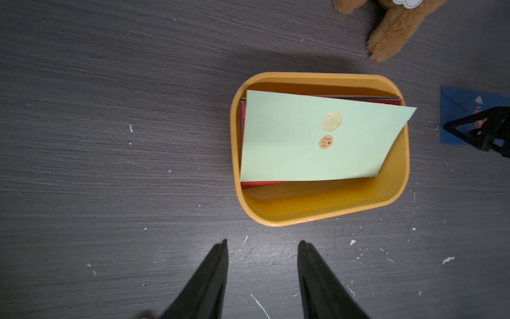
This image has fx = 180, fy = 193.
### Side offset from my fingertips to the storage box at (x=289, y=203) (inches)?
1.7 inches right to line up with the storage box at (x=289, y=203).

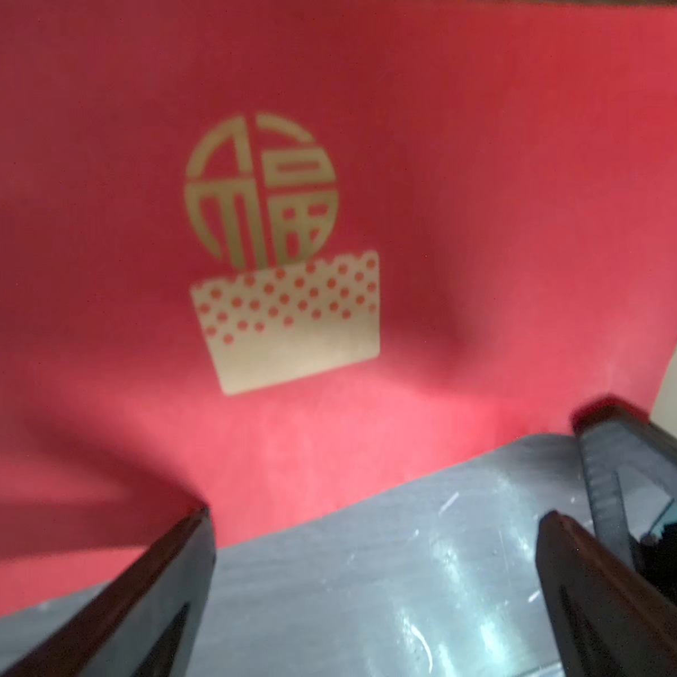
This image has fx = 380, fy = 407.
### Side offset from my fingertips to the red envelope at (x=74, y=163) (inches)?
1.6 inches left to line up with the red envelope at (x=74, y=163).

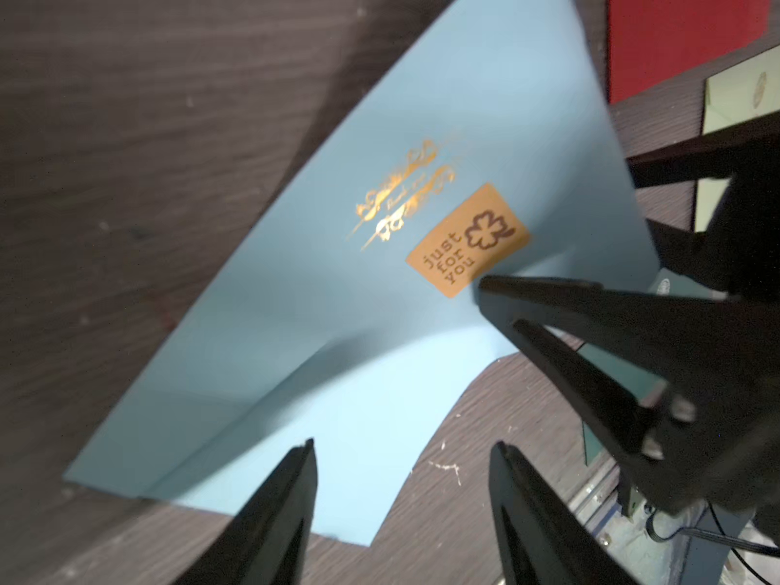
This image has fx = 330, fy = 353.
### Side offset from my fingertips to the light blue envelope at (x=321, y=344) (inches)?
1.0 inches left to line up with the light blue envelope at (x=321, y=344).

